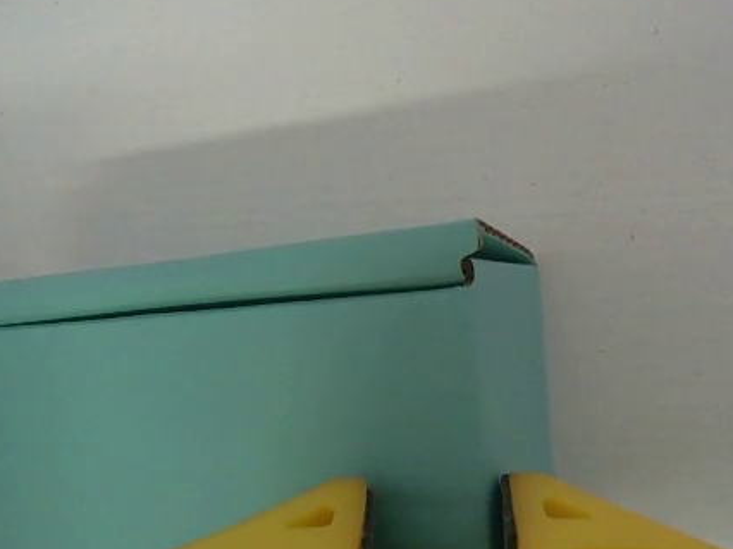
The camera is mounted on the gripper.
Query: Compared with the paper box at (222, 419), is pixel (114, 166) closer to the camera?
Result: Nope
Query: Quick one: pixel (67, 384) or pixel (81, 37), which is farther out from the camera?
Result: Pixel (81, 37)
Query: the camera and pixel (714, 322) less than 43 mm apart?
Result: Nope
Query: Does pixel (677, 303) lie beyond 80 mm of the camera?
Result: Yep
